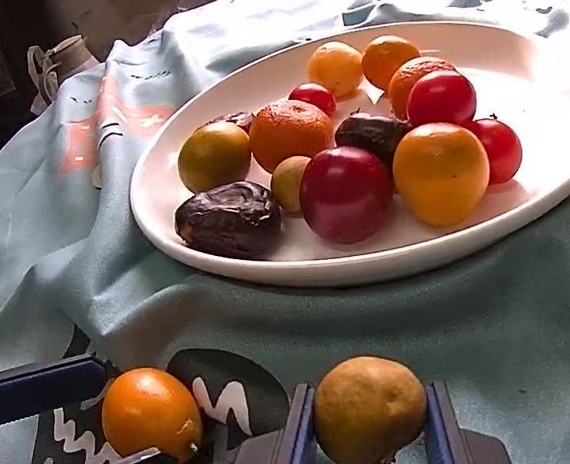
Input: What distance is point (299, 67) from the camera at? No need to be exact.
Output: About 13 inches.
Input: Camera-to-point (39, 278) range? No need to be exact.
Output: About 9 inches.
Input: Can you tell how far point (200, 457) is from the camera? No need to be exact.
Output: About 6 inches.
Input: How far off is point (285, 231) from whoever took this picture? No need to be exact.
Output: About 9 inches.
